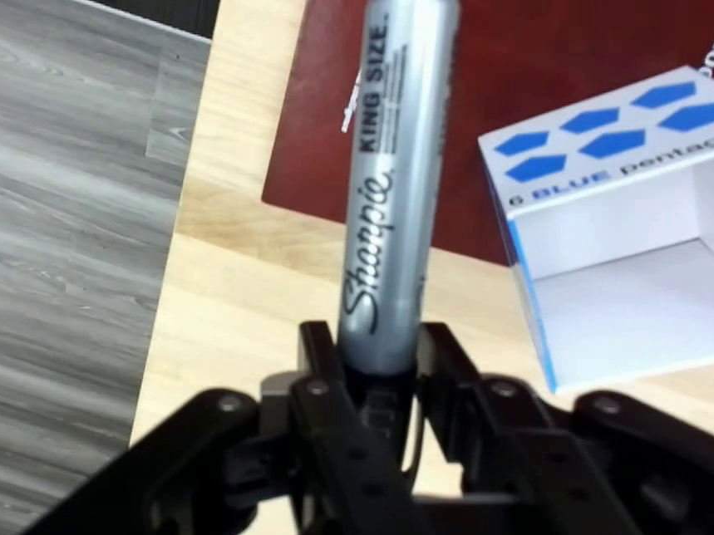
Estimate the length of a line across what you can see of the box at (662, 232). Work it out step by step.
Actual span ≈ 12.4 cm
Opposite edges: (624, 87), (698, 365)
Span in pixels = √((698 − 624)² + (365 − 87)²) = 288 px
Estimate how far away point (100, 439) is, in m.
1.855
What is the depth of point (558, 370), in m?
0.273
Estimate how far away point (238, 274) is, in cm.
41.8
